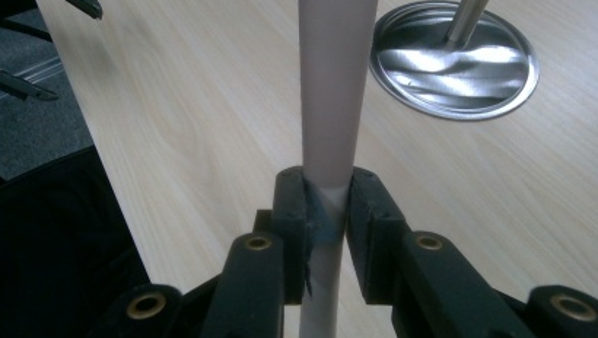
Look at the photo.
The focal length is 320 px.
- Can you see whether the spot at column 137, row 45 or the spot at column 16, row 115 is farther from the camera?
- The spot at column 16, row 115
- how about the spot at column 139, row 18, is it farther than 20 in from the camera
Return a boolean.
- False
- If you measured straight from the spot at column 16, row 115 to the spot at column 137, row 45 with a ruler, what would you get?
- Roughly 46.9 in
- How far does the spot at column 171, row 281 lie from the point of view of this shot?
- Roughly 8.0 in
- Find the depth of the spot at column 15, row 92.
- Roughly 9.3 in
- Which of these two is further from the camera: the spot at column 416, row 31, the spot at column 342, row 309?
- The spot at column 416, row 31
